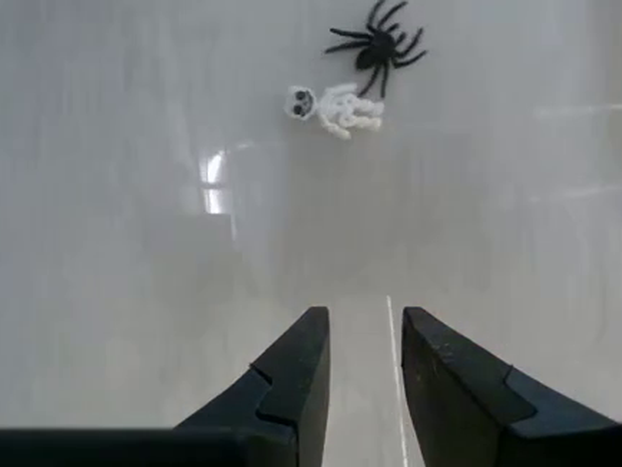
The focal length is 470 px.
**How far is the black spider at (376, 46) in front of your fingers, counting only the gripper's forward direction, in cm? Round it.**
Estimated 9 centimeters.

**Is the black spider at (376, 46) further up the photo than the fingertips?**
Yes.

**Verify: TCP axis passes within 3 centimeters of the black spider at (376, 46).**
no

